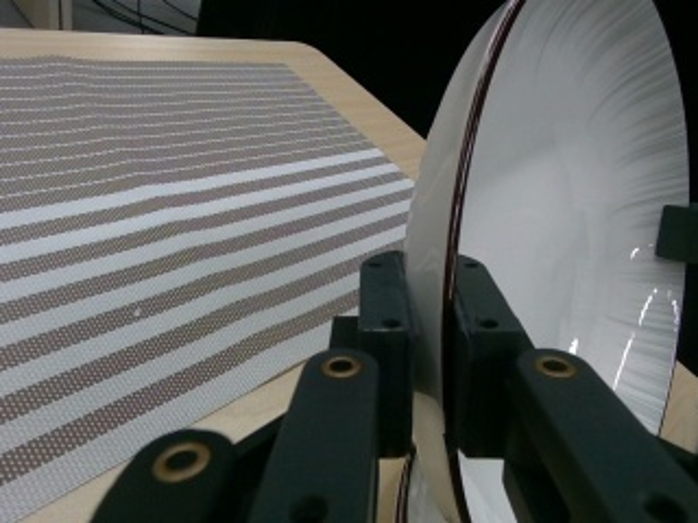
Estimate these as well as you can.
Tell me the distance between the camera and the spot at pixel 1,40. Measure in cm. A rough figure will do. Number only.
37
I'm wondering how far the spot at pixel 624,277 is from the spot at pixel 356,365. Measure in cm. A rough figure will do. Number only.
17
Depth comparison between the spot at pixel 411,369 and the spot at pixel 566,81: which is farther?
spot at pixel 566,81
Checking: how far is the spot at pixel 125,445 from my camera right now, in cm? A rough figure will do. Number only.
20
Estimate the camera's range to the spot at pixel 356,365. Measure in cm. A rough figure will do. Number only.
7
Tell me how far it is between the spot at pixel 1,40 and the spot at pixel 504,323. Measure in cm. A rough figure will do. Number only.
44
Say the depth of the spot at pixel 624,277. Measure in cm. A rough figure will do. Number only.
19
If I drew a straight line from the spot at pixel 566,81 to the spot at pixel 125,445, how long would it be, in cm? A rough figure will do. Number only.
22
